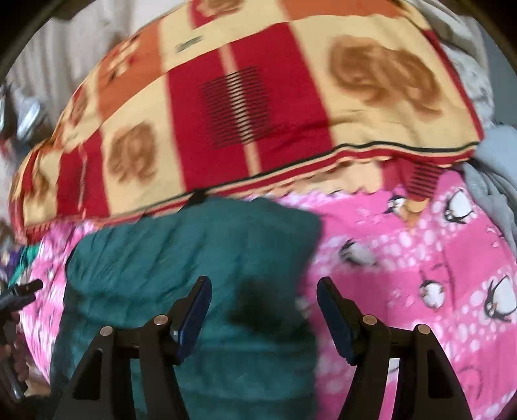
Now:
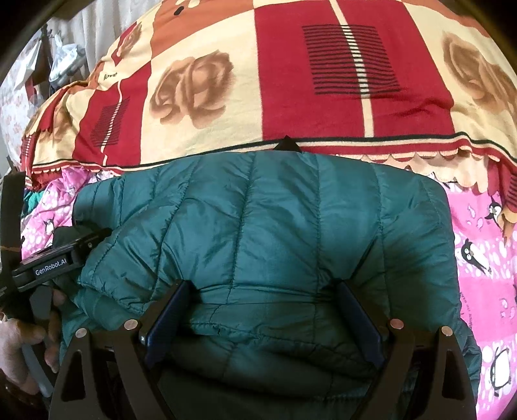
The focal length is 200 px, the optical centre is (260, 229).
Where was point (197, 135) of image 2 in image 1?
[143, 193]
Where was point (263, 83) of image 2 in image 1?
[178, 147]
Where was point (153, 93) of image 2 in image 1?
[107, 158]
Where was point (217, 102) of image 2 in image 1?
[152, 166]
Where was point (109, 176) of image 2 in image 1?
[89, 227]
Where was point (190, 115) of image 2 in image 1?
[135, 178]
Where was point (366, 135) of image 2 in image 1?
[252, 174]
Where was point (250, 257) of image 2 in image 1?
[165, 280]
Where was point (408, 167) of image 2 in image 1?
[290, 191]
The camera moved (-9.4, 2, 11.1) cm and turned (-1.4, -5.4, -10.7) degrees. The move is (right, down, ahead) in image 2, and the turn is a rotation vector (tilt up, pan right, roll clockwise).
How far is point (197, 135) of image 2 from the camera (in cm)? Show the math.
In image 1: (143, 193)
Lens distortion: too large to triangulate
Estimated depth: about 28.3 cm
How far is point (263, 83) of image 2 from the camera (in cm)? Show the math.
In image 1: (178, 147)
Lens distortion: too large to triangulate
Estimated depth: about 22.4 cm
